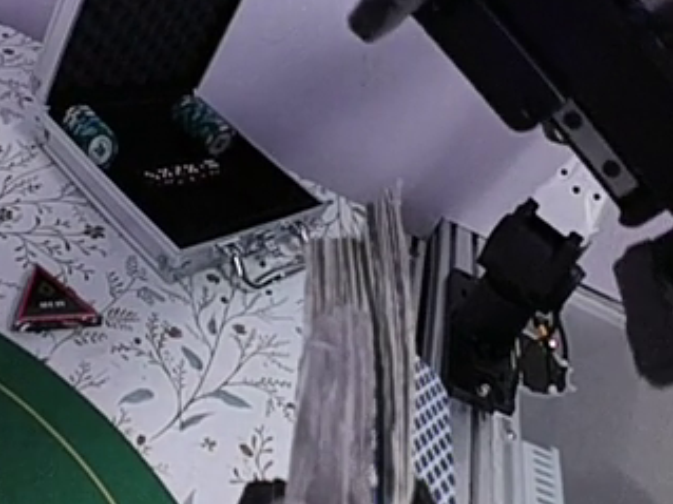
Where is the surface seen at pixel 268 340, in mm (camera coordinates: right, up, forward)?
(-52, -69, 557)

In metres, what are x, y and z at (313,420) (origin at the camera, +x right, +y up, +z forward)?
(-0.003, -0.021, 0.086)

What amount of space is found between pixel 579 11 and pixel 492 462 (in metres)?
0.436

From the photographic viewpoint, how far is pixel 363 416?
0.278ft

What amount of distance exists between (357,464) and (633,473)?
62.1 centimetres

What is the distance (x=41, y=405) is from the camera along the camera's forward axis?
0.407 metres

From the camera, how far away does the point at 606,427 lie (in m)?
0.652

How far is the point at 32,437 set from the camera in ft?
1.272

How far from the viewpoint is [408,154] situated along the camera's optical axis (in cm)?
82.3

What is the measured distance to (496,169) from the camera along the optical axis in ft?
2.674

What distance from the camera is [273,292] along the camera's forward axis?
0.609 meters

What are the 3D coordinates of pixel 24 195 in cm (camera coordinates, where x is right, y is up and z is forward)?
(-25.6, 4.1, 55.2)

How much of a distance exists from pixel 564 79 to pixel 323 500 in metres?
0.153

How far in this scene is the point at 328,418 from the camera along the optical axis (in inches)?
3.38

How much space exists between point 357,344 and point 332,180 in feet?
2.492

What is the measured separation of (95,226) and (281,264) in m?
0.168

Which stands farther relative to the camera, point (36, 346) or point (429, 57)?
point (429, 57)

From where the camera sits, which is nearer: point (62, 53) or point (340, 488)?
point (340, 488)

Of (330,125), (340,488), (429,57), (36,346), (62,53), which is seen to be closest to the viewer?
(340,488)

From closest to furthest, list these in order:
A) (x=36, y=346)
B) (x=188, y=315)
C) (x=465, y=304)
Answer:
(x=36, y=346) < (x=188, y=315) < (x=465, y=304)

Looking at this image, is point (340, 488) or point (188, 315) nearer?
point (340, 488)

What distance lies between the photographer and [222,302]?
566 mm
